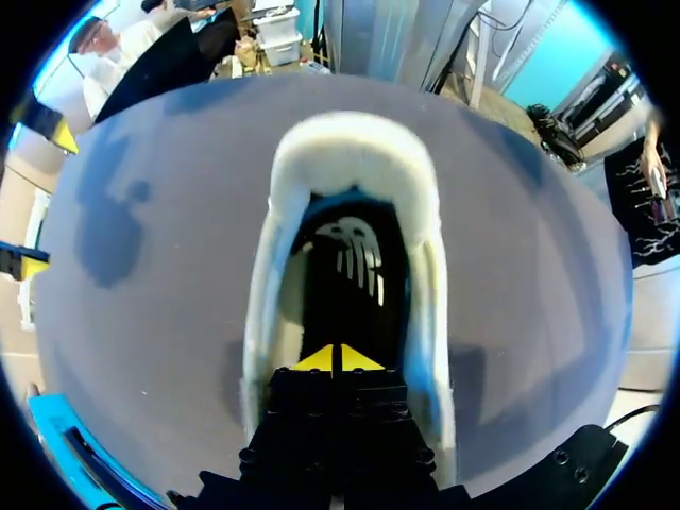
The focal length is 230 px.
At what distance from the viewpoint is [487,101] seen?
3.971ft

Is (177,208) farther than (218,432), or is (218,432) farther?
(177,208)

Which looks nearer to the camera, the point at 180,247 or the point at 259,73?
the point at 180,247

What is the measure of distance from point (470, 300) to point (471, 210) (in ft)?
0.262

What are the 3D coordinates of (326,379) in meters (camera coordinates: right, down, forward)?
(-0.004, 0.046, 0.078)

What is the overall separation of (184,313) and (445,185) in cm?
25.6

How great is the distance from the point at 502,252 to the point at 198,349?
281 millimetres

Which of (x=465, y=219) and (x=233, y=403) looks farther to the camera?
(x=465, y=219)

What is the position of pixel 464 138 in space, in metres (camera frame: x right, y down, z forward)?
(0.138, -0.133, 0.192)

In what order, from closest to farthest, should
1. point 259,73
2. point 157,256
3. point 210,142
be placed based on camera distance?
point 157,256
point 210,142
point 259,73

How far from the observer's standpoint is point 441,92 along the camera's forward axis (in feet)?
3.838

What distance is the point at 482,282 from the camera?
16.3 centimetres

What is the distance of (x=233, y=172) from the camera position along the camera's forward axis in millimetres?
178

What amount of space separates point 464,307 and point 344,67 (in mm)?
632

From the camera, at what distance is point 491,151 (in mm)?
191

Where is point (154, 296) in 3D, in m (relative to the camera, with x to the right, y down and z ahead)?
(-0.172, 0.035, 0.156)

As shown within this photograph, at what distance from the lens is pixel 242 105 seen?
195 millimetres

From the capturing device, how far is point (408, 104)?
0.198 metres

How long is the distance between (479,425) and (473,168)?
10.02 inches

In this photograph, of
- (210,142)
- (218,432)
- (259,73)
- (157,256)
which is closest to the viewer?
(218,432)

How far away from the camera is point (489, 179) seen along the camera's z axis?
0.183 m

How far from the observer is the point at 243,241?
167 millimetres

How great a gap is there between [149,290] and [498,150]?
1.327 ft
